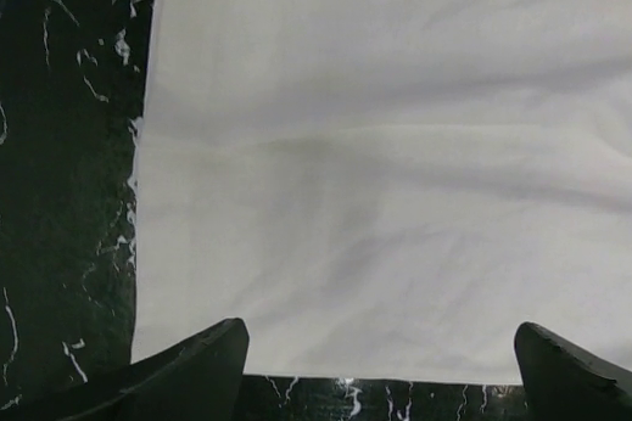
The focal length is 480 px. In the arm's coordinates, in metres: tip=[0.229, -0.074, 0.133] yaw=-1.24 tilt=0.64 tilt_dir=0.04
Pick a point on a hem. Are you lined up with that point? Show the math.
Hem: pixel (456, 376)
Going straight down, the gripper lands at: (336, 252)
Error right in the picture ≈ 0.076 m
Error up in the picture ≈ -0.084 m
Picture right, in the arm's axes = (cos(yaw), sin(yaw)) = (cos(-1.24), sin(-1.24)) = (0.325, -0.946)
Picture up, in the arm's axes = (-sin(yaw), cos(yaw)) = (0.946, 0.325)
Move = error right × picture right + error up × picture up = 0.076 × (0.325, -0.946) + (-0.084) × (0.946, 0.325) = (-0.055, -0.099) m
New position = tip + move = (0.229, -0.074) + (-0.055, -0.099) = (0.174, -0.173) m
Distance to move = √((-0.055)² + (-0.099)²) = 0.113 m
Lined up (within 0.02 m)? 0.113 ≥ 0.02, so no
